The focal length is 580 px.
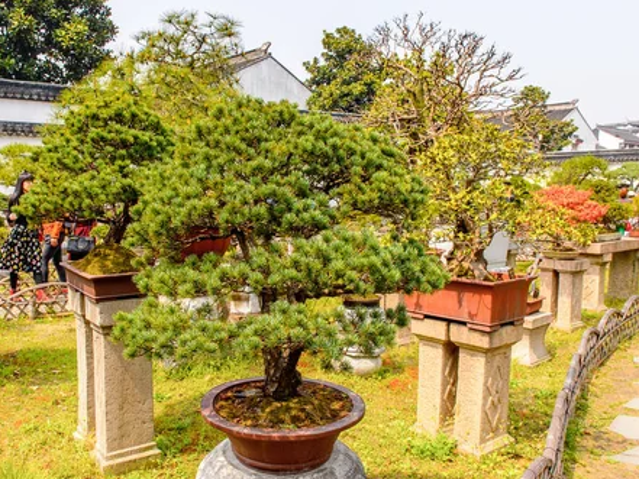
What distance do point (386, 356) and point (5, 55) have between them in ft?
80.6

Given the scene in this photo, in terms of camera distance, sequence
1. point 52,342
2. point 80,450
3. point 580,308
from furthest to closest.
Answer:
point 580,308 > point 52,342 > point 80,450

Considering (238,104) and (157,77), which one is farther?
(157,77)

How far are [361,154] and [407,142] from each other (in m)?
3.62

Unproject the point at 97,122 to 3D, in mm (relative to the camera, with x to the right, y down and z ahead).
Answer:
(-1592, -843, 4062)

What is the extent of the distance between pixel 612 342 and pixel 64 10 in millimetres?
25712

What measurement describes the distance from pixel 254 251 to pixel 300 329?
433mm

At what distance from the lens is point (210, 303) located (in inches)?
109

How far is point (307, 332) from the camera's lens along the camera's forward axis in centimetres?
242

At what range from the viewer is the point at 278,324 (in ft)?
7.86

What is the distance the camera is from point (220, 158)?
2562 mm

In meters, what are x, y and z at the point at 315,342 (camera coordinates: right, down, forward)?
(-0.02, 0.44, 2.44)

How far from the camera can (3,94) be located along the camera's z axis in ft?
61.2

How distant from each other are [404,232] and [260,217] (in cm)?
91

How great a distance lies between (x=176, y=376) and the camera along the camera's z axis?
6014 mm

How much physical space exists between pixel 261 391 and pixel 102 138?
2.21 metres

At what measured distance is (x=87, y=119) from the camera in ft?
13.3

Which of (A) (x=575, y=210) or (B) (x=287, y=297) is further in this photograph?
(A) (x=575, y=210)

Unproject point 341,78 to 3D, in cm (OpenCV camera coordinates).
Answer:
(101, -767, 2789)

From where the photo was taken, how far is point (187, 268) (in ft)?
8.75

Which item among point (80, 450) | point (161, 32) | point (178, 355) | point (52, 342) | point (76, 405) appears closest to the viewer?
point (178, 355)

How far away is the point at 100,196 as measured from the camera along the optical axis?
382 cm

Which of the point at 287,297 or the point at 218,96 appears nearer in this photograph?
the point at 287,297
